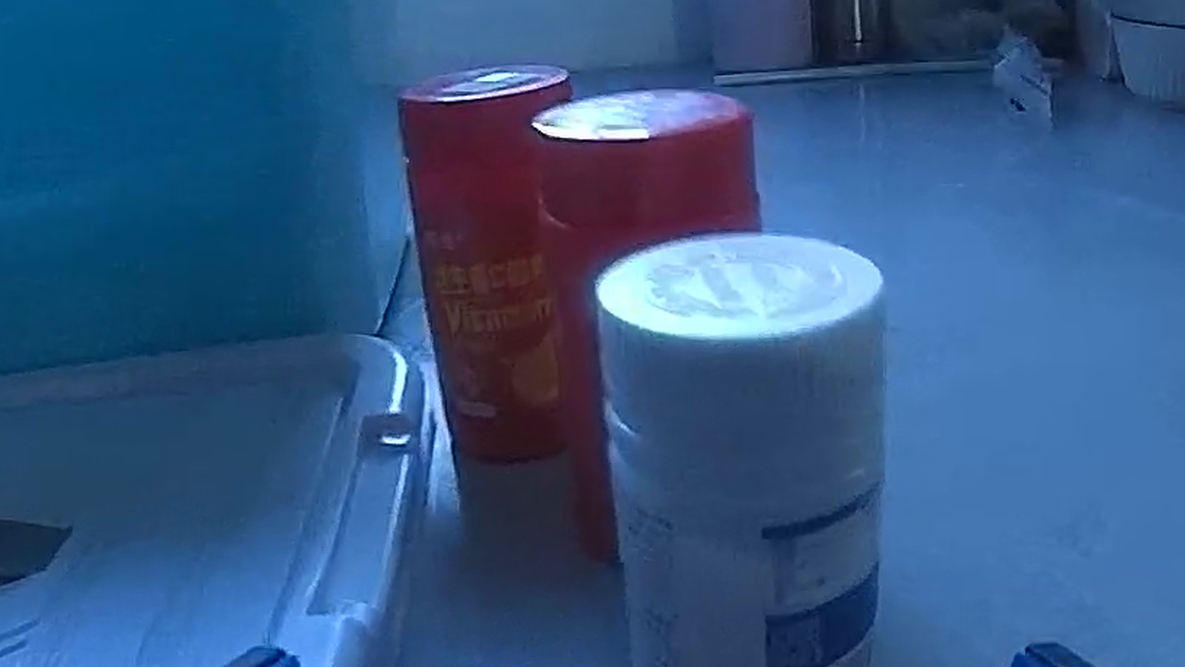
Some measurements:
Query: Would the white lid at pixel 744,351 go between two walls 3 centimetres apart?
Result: no
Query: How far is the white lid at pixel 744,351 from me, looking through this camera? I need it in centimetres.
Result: approx. 15.5 centimetres
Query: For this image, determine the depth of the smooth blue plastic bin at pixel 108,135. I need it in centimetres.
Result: approx. 31.5 centimetres
